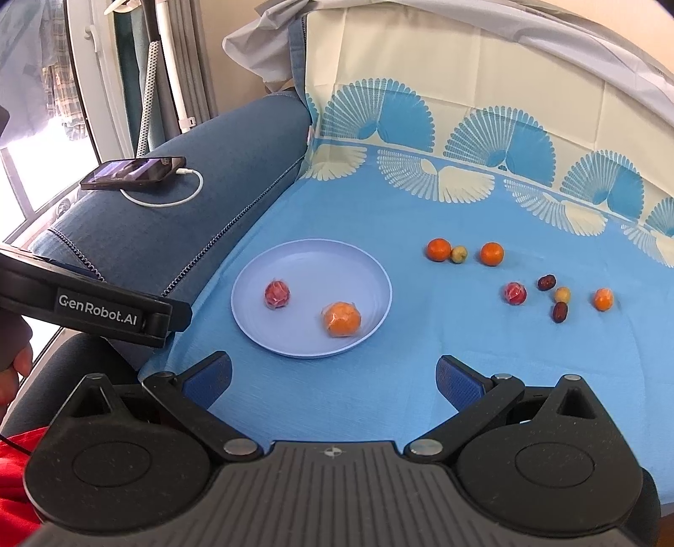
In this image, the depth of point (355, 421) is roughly 11.6 inches.
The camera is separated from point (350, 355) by 13.8 inches.
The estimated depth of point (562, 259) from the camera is 17.9 inches.
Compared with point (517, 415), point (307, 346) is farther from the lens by 11.0 inches.
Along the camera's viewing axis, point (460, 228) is 20.7 inches out.
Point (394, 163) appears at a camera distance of 26.8 inches.
